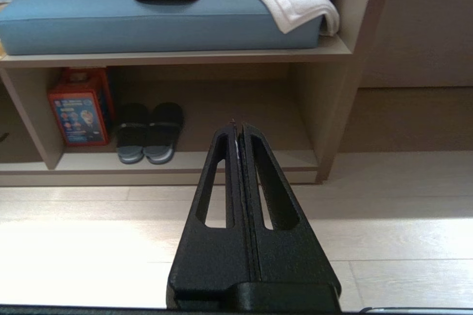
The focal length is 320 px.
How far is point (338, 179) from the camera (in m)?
0.980
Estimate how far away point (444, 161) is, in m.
1.026
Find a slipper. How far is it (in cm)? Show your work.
Position in the image: (166, 115)
Endpoints: (148, 130), (178, 136)
Apparent span = √((178 − 148)² + (136 − 130)²) = 31 px
Physical span ≈ 9.9 cm
Depth = focal length × physical span / apparent span = 320 × 9.9 / 31 = 102.2 cm
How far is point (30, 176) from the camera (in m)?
0.950
